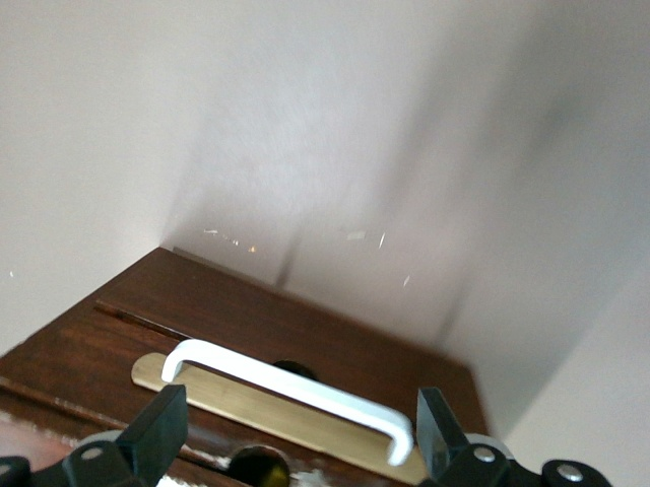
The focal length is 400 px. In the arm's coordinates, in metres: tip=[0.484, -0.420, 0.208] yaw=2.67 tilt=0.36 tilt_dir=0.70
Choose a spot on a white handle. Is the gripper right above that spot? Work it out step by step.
White handle: at (343, 405)
Going straight down, the gripper lands at: (350, 219)
Error right in the picture ~ 0.010 m
Error up in the picture ~ -0.062 m
Picture right, in the arm's axes = (cos(yaw), sin(yaw)) = (cos(2.67), sin(2.67)) = (-0.891, 0.454)
Picture up, in the arm's axes = (-sin(yaw), cos(yaw)) = (-0.454, -0.891)
Move = error right * picture right + error up * picture up = 0.010 * (-0.891, 0.454) + (-0.062) * (-0.454, -0.891) = (0.019, 0.060) m
New position = tip + move = (0.484, -0.420) + (0.019, 0.060) = (0.503, -0.360) m
Length of the move = sqrt(0.019**2 + 0.060**2) = 0.063 m
Lined up (within 0.02 m)? 0.063 >= 0.02, so no
